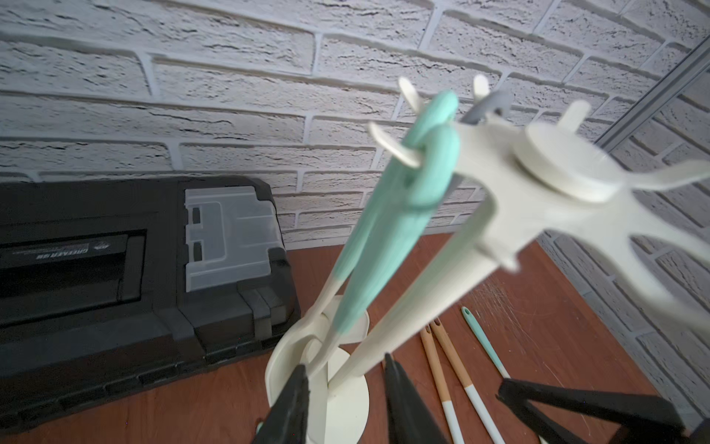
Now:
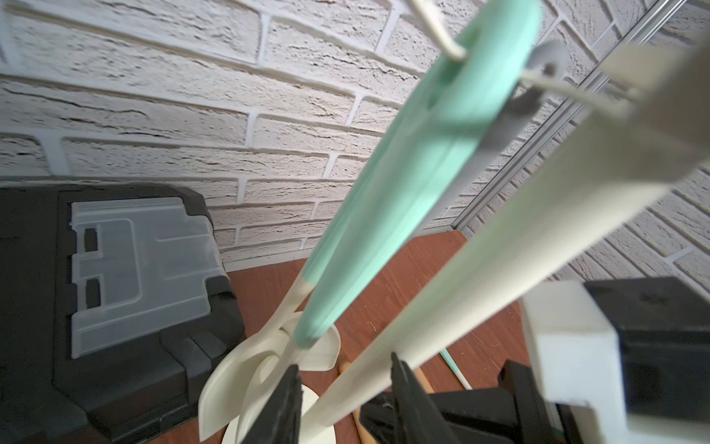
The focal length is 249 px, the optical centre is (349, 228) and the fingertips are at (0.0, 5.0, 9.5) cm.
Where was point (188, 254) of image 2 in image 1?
[257, 229]
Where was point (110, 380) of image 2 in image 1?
[207, 310]
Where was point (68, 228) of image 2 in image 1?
[183, 207]
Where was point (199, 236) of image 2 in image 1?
[265, 216]
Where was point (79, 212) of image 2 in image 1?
[189, 196]
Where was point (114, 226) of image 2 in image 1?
[210, 207]
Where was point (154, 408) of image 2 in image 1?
[233, 338]
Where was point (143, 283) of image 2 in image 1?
[227, 248]
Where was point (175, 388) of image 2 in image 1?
[246, 327]
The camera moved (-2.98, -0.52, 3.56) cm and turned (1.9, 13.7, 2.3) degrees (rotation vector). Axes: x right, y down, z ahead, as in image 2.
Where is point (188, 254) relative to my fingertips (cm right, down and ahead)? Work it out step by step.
Match in image 1: (257, 229)
Lens distortion: small, but non-square pixels can throw off triangulation
Depth by eye ≈ 22.6 cm
Right of the camera ≈ -14.6 cm
Down from the camera ≈ 2.1 cm
Offset = (right, down, depth) - fingertips = (-14.6, 2.1, 22.6) - (0.0, 5.0, 9.5) = (-14.6, -2.9, 13.1) cm
Between the fingers? no
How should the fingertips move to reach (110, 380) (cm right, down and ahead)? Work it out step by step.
Match in image 1: (207, 310)
Lens distortion: small
With the camera's turn undone = (207, 310) rotated by (-1.9, -13.7, -2.3) degrees = (115, 345)
Parallax in y = 345 - 380 = -35 px
Pixels from centre = 345 - 228 = 117 px
Depth = (focal length × move down - pixels from centre × move ahead) / parallax = (249 × (-0.52) - 117 × 3.56) / (-35) = (-129.48 - 416.52) / (-35) = -546 / (-35) = 15.6 cm
Right of the camera ≈ -15.1 cm
Down from the camera ≈ 8.9 cm
Offset = (right, down, depth) - fingertips = (-15.1, 8.9, 15.6) - (0.0, 5.0, 9.5) = (-15.1, 3.9, 6.1) cm
Between the fingers? no
